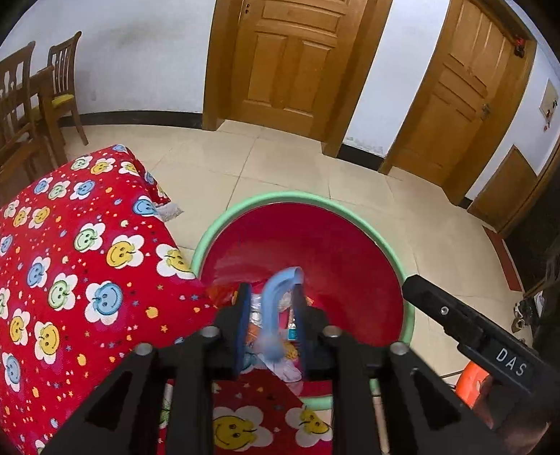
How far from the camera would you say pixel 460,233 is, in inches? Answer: Depth: 52.5in.
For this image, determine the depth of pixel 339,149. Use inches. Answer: Roughly 57.3in from the viewpoint.
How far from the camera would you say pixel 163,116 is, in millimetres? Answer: Estimated at 1339mm.
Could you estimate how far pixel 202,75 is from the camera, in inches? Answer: Somewhere near 44.7in.
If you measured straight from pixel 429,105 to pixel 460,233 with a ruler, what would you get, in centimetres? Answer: roughly 102.2cm
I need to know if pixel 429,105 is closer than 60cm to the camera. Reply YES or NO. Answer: NO
